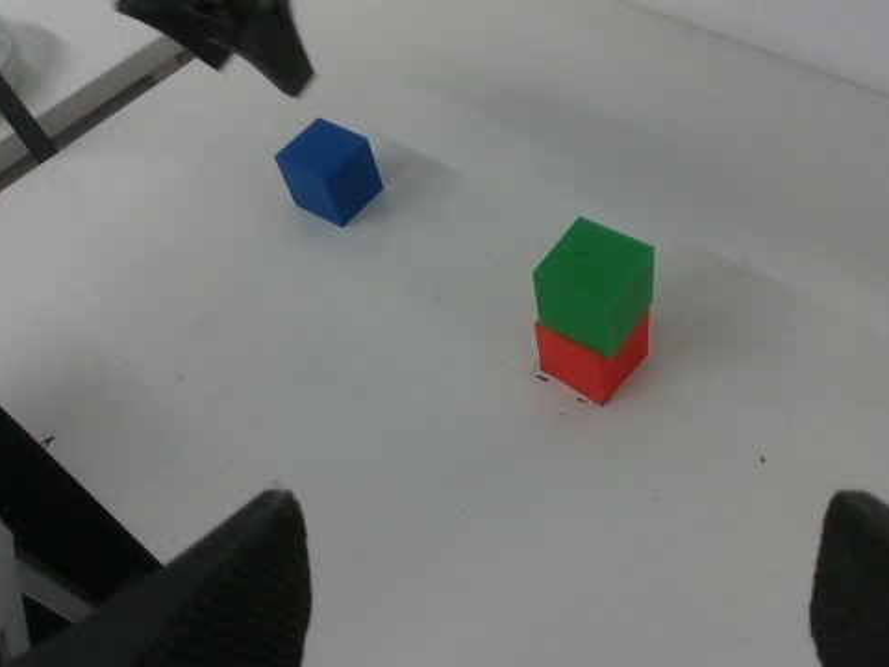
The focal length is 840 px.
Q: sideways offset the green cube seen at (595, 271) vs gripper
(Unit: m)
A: right by 0.035 metres
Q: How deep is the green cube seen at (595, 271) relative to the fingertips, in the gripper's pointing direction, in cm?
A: roughly 33.6 centimetres
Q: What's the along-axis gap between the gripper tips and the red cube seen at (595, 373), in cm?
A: roughly 36.1 centimetres
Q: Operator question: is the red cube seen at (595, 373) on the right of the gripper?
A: yes
